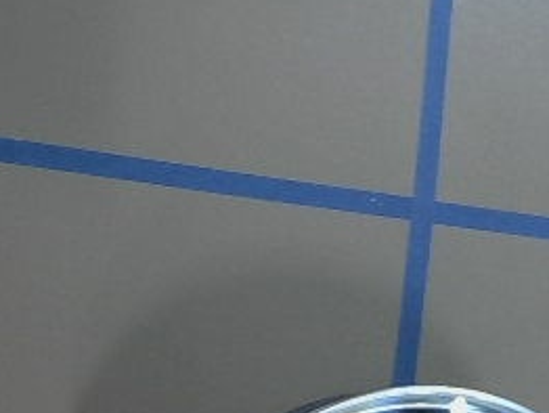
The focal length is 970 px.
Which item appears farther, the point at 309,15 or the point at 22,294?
the point at 309,15

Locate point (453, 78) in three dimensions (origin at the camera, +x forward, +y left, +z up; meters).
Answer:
(0.430, -0.080, 0.057)

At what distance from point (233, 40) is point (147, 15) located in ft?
0.12

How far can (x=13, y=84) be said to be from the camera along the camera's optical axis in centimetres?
41.1

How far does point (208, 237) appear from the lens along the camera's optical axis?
0.41m

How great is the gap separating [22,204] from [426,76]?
0.18 meters

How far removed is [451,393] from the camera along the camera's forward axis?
328 millimetres

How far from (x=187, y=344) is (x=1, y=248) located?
8.4cm

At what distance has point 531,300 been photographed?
42.0 cm

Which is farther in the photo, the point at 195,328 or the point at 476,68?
the point at 476,68

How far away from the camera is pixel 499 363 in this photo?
0.41m

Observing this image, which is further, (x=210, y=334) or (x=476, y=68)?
(x=476, y=68)

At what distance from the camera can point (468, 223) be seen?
16.62 inches

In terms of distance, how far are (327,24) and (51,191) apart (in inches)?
5.40

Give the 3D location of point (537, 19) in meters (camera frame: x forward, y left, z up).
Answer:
(0.437, -0.119, 0.085)

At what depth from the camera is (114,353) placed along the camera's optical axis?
0.40 metres

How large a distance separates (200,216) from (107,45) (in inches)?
3.20

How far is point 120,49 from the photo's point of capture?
0.42m

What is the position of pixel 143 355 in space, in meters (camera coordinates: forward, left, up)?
(0.402, 0.053, -0.061)

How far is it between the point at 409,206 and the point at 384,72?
60 mm

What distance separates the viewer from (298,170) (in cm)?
41.8
